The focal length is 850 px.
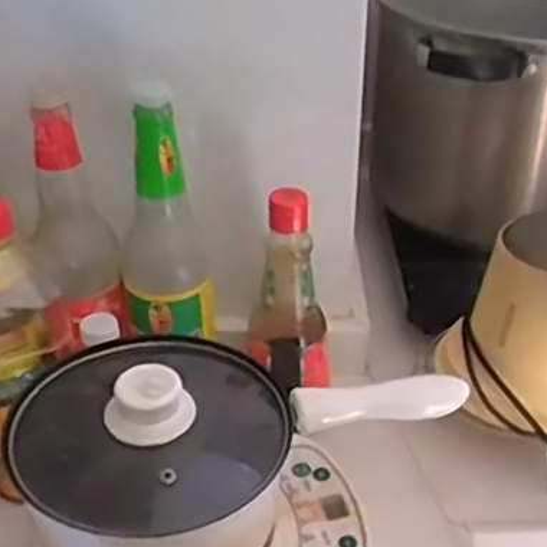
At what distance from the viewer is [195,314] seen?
0.678m

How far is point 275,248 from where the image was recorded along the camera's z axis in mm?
639

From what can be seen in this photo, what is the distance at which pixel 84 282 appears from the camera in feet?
2.182

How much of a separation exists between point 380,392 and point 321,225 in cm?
23.8

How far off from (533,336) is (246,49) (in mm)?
350

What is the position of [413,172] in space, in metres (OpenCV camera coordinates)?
(0.147, -0.106, 0.888)

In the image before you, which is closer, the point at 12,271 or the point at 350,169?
the point at 12,271

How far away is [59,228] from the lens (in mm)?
640

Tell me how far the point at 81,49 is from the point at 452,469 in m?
0.438

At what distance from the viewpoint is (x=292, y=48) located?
27.60 inches

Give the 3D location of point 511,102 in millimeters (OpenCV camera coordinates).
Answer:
(216, -155, 771)

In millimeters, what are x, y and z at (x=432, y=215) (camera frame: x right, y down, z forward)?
(168, -61, 895)

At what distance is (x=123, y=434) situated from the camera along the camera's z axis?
19.19 inches

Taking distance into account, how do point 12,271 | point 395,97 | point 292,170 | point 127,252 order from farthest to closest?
1. point 395,97
2. point 292,170
3. point 127,252
4. point 12,271

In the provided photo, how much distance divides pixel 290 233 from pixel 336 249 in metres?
0.135

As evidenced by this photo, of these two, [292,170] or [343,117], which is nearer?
[343,117]

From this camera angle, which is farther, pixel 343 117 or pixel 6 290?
pixel 343 117

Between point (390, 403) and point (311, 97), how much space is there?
27.6 centimetres

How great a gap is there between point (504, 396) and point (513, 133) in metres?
0.283

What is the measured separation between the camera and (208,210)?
72.6 cm

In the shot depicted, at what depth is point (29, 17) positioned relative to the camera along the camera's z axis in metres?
0.658

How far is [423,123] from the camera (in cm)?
84.8

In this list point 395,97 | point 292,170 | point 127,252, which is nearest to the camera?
point 127,252
